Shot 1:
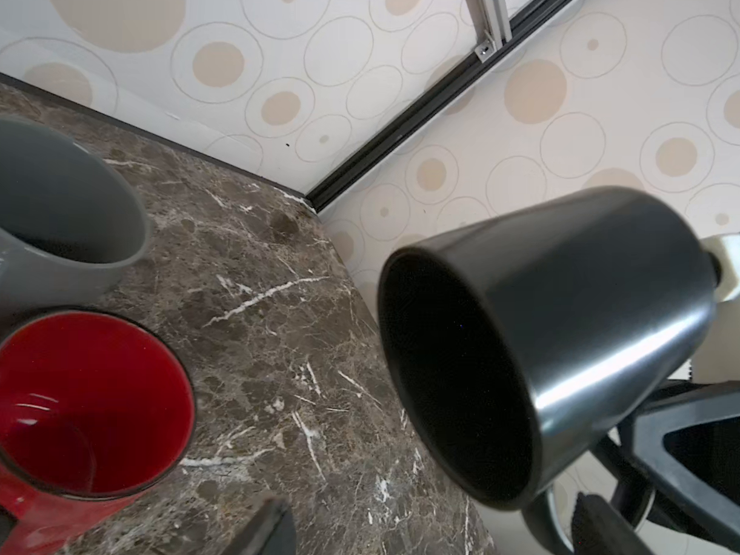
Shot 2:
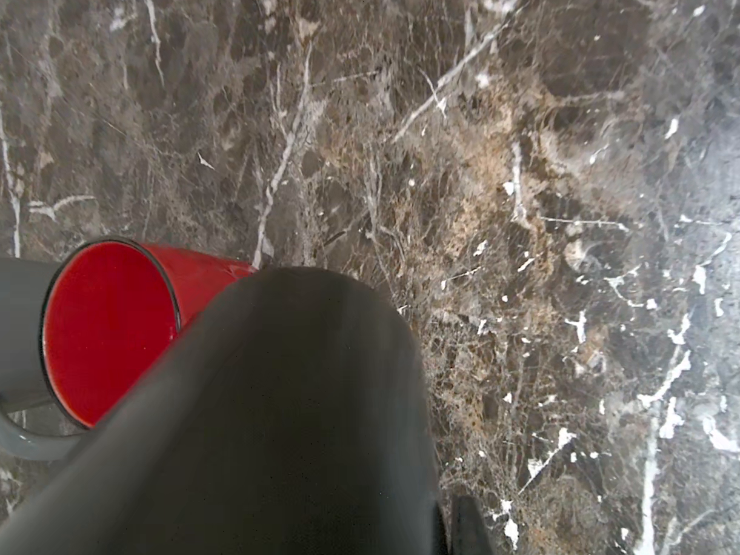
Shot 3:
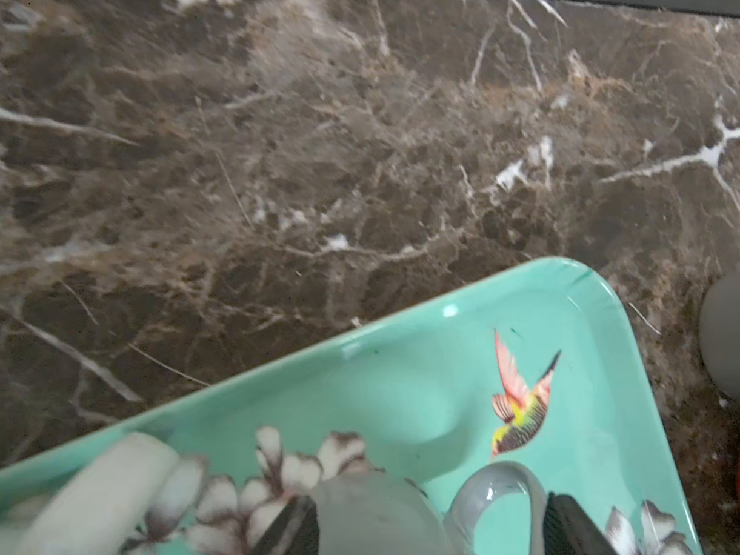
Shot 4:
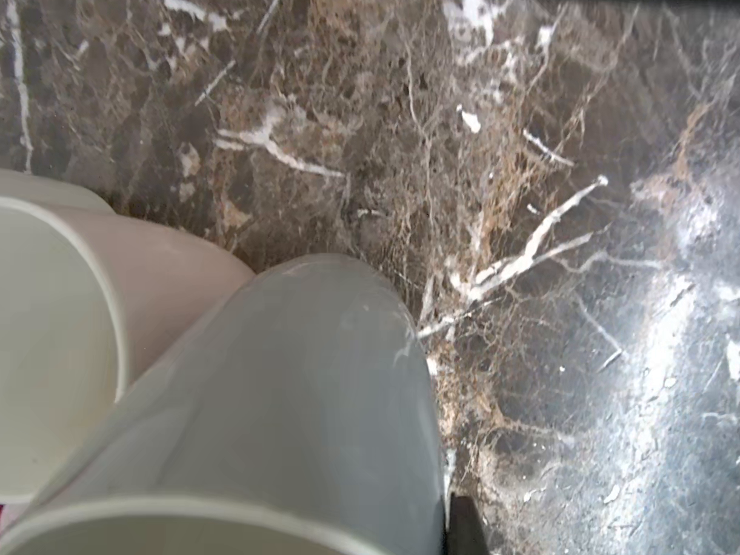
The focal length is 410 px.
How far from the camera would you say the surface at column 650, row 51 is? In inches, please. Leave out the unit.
6.6
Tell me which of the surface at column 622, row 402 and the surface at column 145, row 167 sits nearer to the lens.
surface at column 622, row 402
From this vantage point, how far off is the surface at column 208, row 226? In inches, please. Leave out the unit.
9.1
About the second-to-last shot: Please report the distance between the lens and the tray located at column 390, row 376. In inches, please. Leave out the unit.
6.8
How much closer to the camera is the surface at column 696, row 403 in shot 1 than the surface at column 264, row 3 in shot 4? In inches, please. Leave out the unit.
2.8
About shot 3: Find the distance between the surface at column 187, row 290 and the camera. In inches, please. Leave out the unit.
6.5
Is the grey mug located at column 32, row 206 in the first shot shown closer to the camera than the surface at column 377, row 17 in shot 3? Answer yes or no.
no
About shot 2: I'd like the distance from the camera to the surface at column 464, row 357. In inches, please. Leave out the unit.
8.9
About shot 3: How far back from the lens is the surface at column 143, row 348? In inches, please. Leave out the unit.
6.3
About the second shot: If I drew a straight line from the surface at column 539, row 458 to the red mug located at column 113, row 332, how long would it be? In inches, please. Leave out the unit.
9.7
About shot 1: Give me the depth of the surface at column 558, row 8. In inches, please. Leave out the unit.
25.5
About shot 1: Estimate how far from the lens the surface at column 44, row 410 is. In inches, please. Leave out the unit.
10.0
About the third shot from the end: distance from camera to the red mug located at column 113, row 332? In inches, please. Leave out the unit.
10.1
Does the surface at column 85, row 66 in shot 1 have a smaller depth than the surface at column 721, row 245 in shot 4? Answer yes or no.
no
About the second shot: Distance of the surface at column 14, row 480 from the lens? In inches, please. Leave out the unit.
14.6
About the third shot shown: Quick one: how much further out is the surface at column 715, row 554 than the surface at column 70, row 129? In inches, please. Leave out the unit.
1.6
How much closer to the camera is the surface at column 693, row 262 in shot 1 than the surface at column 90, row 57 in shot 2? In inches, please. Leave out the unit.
9.5
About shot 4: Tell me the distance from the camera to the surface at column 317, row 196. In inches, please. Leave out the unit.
8.4
